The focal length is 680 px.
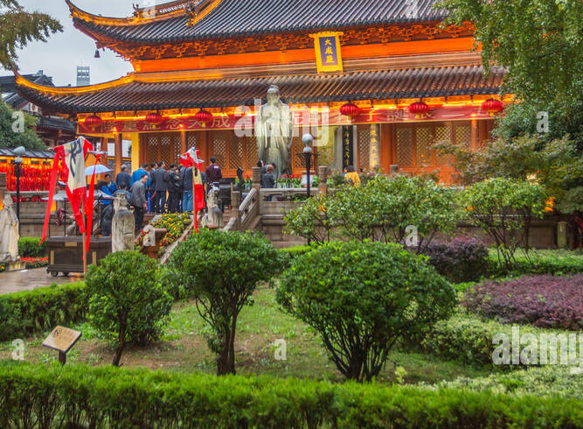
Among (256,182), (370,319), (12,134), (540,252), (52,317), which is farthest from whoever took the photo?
(12,134)

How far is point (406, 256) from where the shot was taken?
21.6 ft

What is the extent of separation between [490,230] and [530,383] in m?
7.57

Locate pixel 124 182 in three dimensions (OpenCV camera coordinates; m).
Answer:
(-4.44, -0.86, 17.94)

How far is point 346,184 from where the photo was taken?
14800mm

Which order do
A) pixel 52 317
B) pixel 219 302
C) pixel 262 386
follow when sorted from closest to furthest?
pixel 262 386 < pixel 219 302 < pixel 52 317

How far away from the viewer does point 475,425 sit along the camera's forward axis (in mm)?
4459

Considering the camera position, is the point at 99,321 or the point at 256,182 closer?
the point at 99,321

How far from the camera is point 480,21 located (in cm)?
1030

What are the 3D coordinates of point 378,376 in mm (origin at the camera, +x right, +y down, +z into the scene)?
(845, 1568, 6795)

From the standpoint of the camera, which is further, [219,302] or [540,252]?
[540,252]

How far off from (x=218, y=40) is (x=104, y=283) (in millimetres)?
19998

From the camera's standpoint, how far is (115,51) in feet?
93.4

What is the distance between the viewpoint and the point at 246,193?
19334 mm

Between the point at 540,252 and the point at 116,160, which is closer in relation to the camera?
the point at 540,252

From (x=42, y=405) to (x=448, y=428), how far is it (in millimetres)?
3064

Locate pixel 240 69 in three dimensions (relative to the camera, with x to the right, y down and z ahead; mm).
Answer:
(-2030, -5789, 26676)

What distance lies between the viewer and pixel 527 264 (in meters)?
12.4

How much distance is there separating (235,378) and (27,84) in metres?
22.3

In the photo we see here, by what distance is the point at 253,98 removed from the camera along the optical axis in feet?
80.6

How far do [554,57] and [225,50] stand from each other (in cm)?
1855

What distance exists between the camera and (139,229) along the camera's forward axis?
17.0m

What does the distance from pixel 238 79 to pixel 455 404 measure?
913 inches
